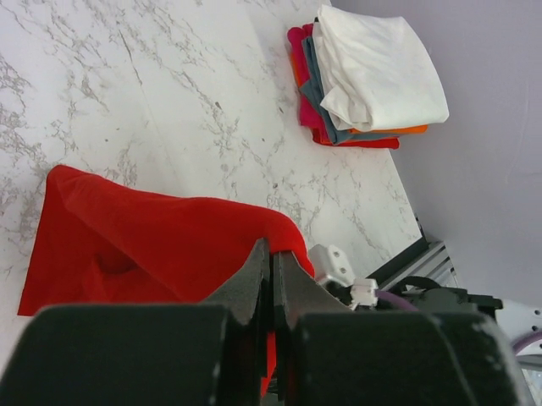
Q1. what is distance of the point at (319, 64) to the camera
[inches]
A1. 22.2 inches or so.

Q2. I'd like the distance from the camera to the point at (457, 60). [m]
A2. Approximately 0.680 meters.

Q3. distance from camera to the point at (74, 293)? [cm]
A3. That's 32.6 centimeters.

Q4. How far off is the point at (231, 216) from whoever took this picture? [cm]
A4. Roughly 17.2 centimeters from the viewpoint.

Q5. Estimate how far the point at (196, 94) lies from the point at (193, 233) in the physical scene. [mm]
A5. roughly 399 millimeters

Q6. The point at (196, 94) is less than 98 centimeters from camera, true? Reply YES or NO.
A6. YES

